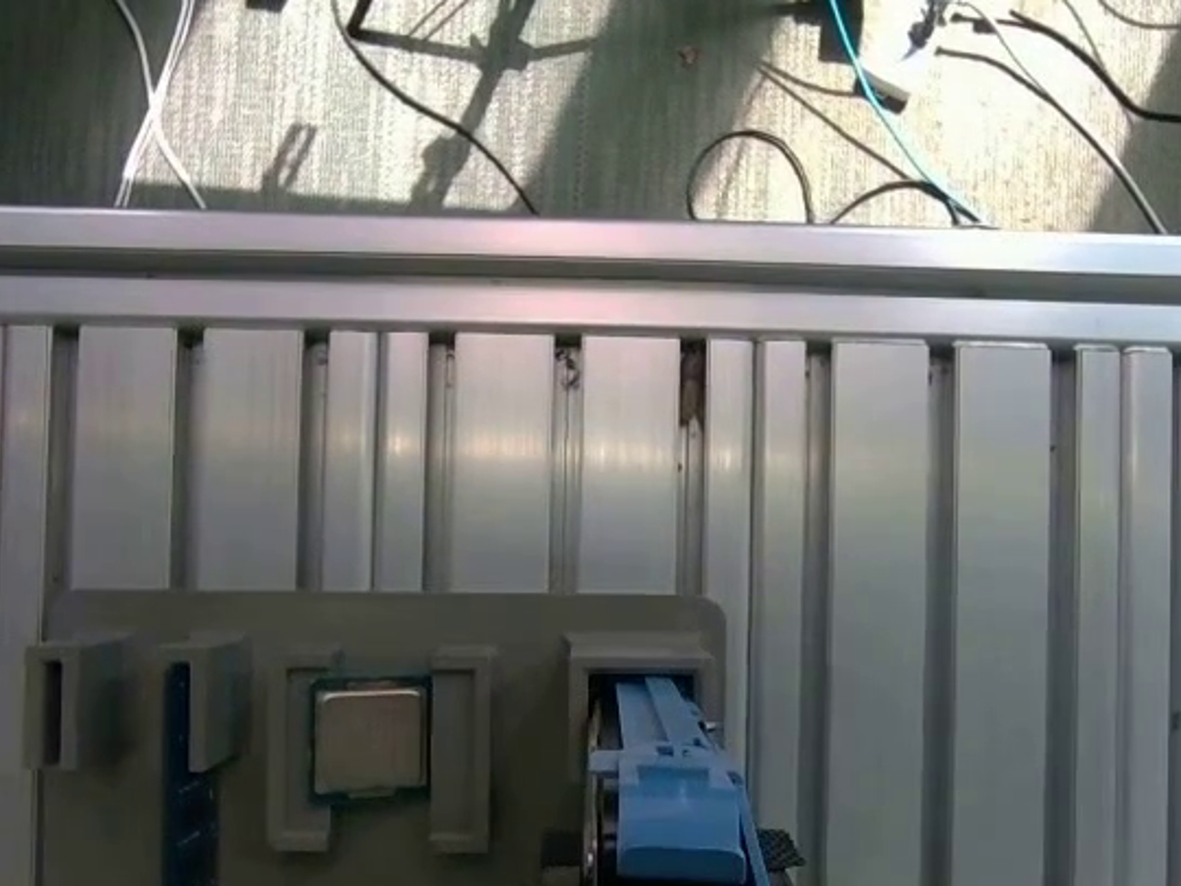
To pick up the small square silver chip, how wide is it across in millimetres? The small square silver chip: about 32 mm.
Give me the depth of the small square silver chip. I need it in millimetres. Approximately 254 mm.
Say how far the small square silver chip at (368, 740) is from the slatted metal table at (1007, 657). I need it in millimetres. About 201 mm, straight-line.
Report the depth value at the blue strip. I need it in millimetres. 246 mm, roughly.
